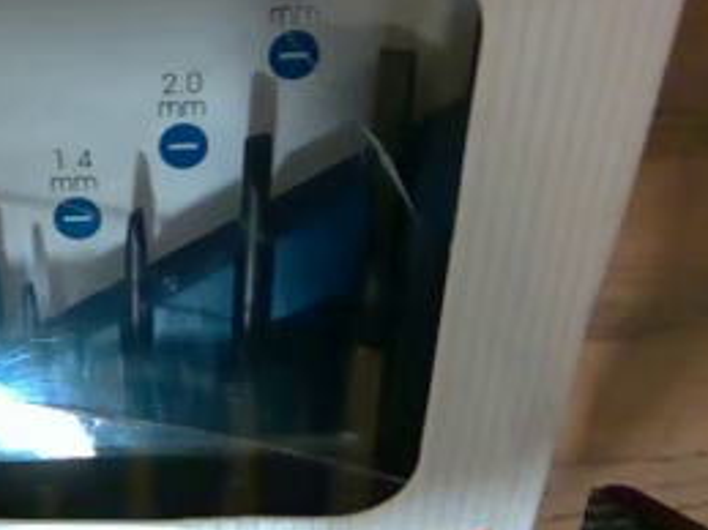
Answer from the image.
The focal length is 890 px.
Query: What's the distance to the surface at (124, 408) from the camera position, in cm?
Result: 7
Query: Which of the surface at (127, 408) and the surface at (706, 241) is the camera farther from?
Result: surface at (706, 241)
Query: Next, the distance between the surface at (706, 241) and the surface at (181, 271). [cm]
Result: 5
Query: From the camera's point of view, is the surface at (181, 271) more than 4 cm away?
Result: Yes
Query: How far would I have to move to get from the surface at (140, 353) to the surface at (496, 342) in a straight line, in cm?
Result: 3
